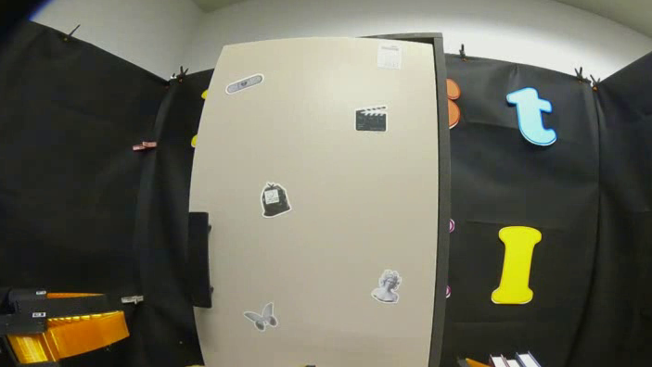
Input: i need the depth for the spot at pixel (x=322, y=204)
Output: The z-distance from the camera to the spot at pixel (x=322, y=204) is 0.359 m.
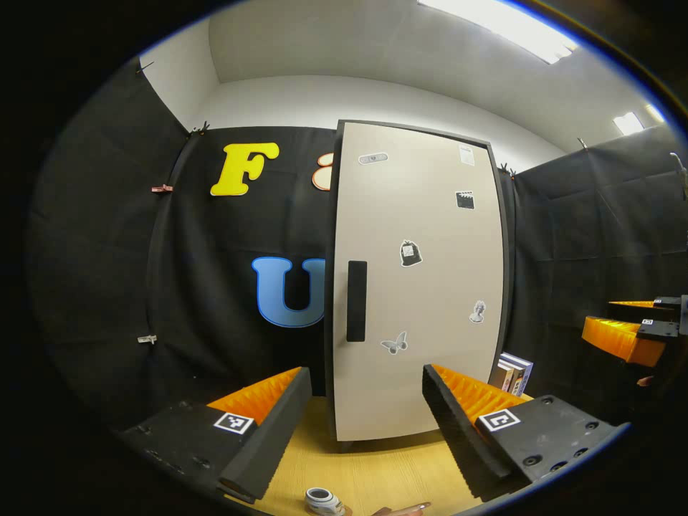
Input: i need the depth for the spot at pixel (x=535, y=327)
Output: The z-distance from the camera to the spot at pixel (x=535, y=327) is 0.965 m.
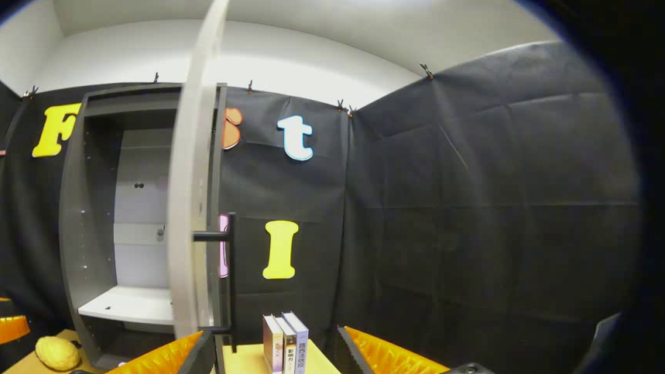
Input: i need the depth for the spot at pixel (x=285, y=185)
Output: The z-distance from the camera to the spot at pixel (x=285, y=185) is 1.113 m.
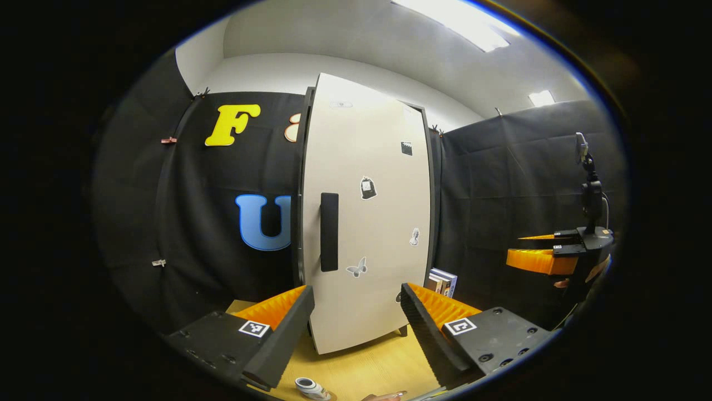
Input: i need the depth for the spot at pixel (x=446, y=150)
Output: The z-distance from the camera to the spot at pixel (x=446, y=150) is 1.479 m.
